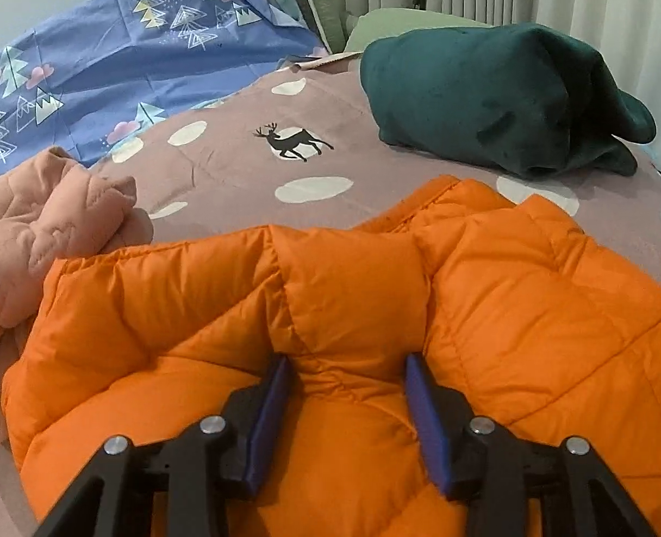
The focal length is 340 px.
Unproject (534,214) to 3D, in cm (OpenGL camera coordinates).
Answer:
(8.7, 2.4, -12.4)

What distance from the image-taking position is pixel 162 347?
0.100 m

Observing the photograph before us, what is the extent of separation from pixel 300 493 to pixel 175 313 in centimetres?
6.6

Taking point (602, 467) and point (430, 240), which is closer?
point (602, 467)

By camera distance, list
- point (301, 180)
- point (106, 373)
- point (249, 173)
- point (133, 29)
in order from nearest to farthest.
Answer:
1. point (106, 373)
2. point (301, 180)
3. point (249, 173)
4. point (133, 29)

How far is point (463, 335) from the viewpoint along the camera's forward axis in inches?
4.05

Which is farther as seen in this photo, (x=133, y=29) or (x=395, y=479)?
(x=133, y=29)

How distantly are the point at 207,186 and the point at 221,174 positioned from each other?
24mm

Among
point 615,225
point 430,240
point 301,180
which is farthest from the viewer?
point 301,180

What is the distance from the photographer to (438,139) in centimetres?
29.3

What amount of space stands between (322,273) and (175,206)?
0.317 meters

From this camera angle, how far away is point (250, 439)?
0.234 ft

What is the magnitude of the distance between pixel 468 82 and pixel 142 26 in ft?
2.820

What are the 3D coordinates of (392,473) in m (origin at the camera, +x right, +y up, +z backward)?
(0.015, -0.052, -0.073)

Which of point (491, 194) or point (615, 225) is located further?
point (615, 225)

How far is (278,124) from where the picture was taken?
451 mm

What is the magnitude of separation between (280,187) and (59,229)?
194mm

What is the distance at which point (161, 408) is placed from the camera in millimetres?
82

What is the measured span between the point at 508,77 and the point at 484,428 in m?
0.234

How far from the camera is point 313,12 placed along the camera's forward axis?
0.853 meters

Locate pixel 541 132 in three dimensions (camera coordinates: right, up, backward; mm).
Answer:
(149, 99, -190)

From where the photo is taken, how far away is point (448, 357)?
10.3 cm

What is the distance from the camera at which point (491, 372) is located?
93 millimetres
